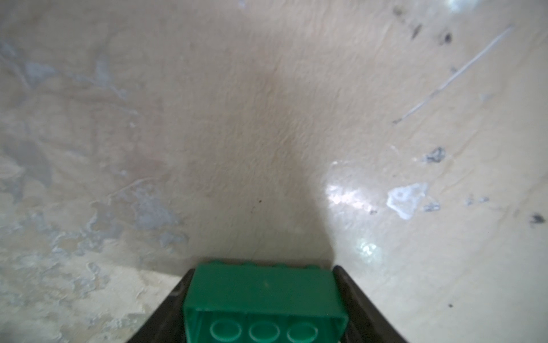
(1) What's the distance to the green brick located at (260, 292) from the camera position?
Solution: Approx. 8.0 cm.
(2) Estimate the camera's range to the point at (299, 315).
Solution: Approx. 7.5 cm.
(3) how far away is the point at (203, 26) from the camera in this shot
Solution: Approx. 6.1 cm.
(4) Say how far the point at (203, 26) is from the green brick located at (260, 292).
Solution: Approx. 9.4 cm.
